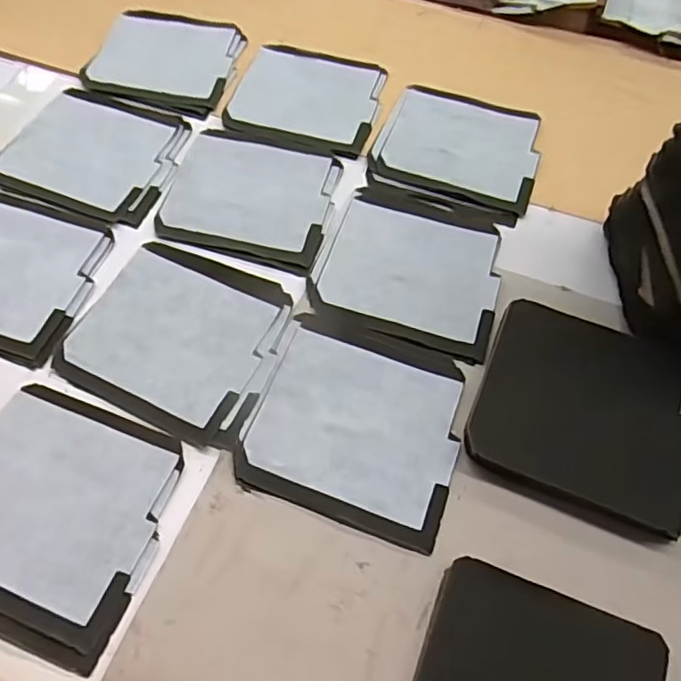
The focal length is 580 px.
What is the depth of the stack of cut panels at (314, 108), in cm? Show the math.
Endpoints: (239, 81), (375, 115)
Real size ≈ 13.4 cm
Size in pixels = √((375 - 239)² + (115 - 81)²) = 140 px
Depth = focal length · real size / size in pixels = 580 · 13.4 / 140 = 55.5 cm
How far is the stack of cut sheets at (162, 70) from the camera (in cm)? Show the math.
Endpoints: (99, 47), (232, 73)
Real size ≈ 13.4 cm
Size in pixels = √((232 - 99)² + (73 - 47)²) = 136 px
Depth = focal length · real size / size in pixels = 580 · 13.4 / 136 = 57.1 cm
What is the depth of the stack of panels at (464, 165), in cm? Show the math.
Endpoints: (383, 125), (534, 183)
Real size ≈ 14.4 cm
Size in pixels = √((534 - 383)² + (183 - 125)²) = 162 px
Depth = focal length · real size / size in pixels = 580 · 14.4 / 162 = 51.6 cm
